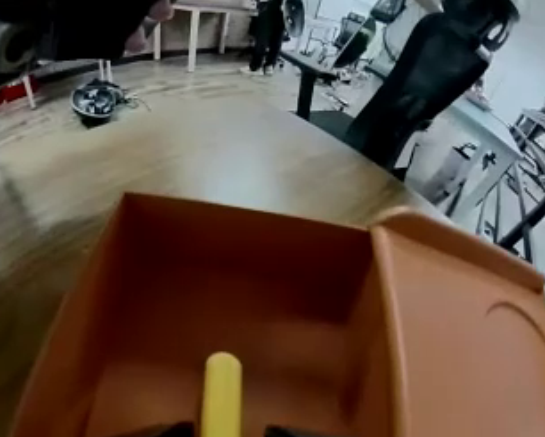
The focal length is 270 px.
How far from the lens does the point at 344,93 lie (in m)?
3.348

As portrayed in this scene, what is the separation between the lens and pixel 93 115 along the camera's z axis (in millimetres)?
1492

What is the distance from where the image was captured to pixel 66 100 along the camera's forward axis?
1777 millimetres

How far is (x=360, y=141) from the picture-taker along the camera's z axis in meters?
0.867

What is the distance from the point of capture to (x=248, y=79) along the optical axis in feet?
8.984

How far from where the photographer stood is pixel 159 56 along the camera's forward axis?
2736 millimetres

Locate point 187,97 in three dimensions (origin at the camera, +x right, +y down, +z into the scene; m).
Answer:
(-0.638, -0.985, 2.091)

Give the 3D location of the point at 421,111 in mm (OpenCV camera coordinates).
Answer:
(479, -365, 851)

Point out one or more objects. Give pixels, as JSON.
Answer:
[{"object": "open box", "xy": [266, 291]}]

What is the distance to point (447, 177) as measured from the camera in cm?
226.5

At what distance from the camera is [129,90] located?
2016 millimetres
